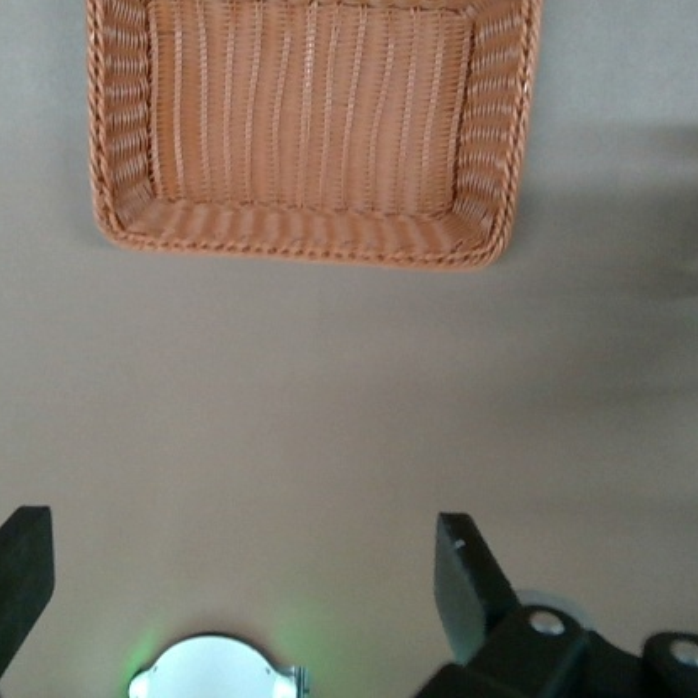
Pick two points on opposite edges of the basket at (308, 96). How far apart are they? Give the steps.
Physical size ≈ 34.2 cm
Opposite edges: (89, 82), (527, 111)
Size in pixels = √((527 - 89)² + (111 - 82)²) = 439 px
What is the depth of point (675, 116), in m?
0.569
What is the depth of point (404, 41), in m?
0.551
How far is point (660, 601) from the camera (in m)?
0.702
